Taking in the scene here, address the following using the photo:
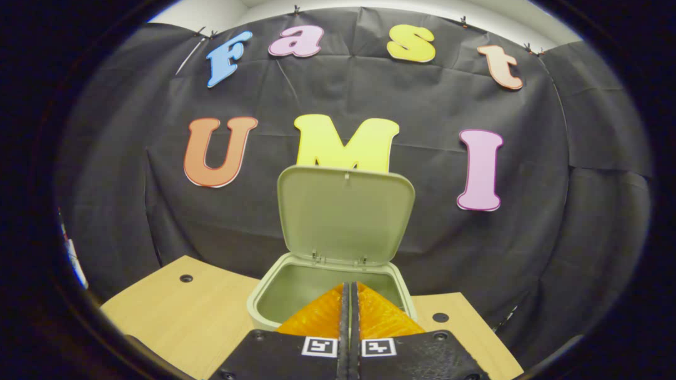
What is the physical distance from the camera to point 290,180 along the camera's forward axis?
0.285m

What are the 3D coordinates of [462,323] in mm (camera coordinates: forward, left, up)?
(388, -376, -468)

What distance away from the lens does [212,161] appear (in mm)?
632

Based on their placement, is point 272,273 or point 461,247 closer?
point 272,273

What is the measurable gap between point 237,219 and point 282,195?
0.452 m

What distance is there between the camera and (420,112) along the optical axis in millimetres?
582

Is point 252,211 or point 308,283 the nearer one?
point 308,283

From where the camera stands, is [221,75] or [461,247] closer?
[461,247]

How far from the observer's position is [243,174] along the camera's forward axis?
637 millimetres

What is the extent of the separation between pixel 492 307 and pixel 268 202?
3.429 ft

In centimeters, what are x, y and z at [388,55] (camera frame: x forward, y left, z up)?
(57.8, -17.8, 58.5)

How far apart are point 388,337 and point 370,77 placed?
2.511 feet

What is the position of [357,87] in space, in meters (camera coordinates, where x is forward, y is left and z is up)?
(0.614, -0.059, 0.411)

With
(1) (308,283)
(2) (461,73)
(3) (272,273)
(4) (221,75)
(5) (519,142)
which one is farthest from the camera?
(4) (221,75)

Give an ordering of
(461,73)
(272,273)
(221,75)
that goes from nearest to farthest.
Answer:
(272,273)
(461,73)
(221,75)

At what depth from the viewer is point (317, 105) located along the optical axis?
2.078ft

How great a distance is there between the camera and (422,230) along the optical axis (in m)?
0.580

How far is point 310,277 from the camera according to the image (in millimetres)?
326

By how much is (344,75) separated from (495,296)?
1.162 m

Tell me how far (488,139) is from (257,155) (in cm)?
78.6

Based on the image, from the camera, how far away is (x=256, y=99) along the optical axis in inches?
25.09

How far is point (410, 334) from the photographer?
67 mm

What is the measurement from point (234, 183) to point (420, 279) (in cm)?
75.8
